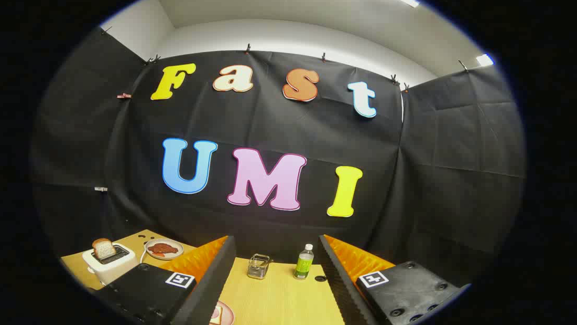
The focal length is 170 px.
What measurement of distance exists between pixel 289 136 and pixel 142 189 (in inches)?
36.41

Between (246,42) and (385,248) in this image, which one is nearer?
(385,248)

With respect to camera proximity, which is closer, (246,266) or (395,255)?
(246,266)

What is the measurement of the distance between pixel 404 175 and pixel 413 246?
0.475 m

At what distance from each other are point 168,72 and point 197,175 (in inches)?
33.45

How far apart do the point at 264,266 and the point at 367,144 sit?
0.827m

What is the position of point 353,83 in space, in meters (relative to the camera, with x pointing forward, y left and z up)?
(0.877, -0.393, 0.545)

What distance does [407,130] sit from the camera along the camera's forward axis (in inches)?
33.74

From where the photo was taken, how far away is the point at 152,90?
75.9cm

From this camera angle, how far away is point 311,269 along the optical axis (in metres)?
0.661

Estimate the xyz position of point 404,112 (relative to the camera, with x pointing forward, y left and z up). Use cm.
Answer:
(88.8, -75.9, 37.7)

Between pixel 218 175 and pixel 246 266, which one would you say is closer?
pixel 246 266

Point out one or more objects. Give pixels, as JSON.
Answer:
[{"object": "wooden table", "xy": [275, 298]}, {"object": "toaster", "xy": [110, 264]}]

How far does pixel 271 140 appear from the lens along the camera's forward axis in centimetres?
80.3

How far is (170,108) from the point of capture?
76.7cm

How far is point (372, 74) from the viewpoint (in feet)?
2.913

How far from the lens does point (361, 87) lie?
34.79 inches

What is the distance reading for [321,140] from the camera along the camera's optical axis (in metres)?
0.824
